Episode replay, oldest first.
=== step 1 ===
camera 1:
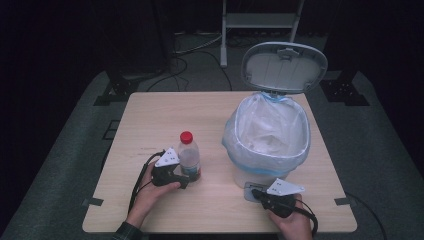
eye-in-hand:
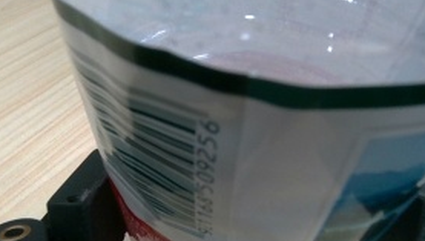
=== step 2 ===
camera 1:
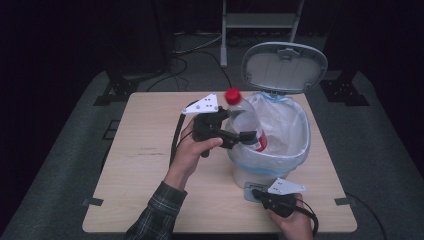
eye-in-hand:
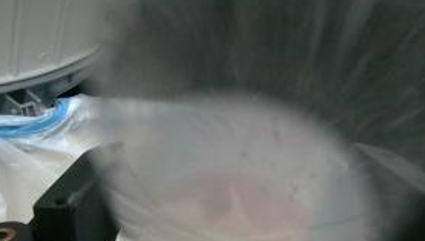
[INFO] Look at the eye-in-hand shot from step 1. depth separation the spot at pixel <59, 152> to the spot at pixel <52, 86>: 3.5 centimetres
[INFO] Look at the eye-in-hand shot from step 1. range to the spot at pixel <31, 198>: 15.4 centimetres
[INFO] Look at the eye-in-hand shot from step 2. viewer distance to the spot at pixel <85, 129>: 23.6 centimetres
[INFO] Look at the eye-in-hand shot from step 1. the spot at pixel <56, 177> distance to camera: 16.3 centimetres
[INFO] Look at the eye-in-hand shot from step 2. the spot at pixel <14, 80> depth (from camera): 19.9 centimetres
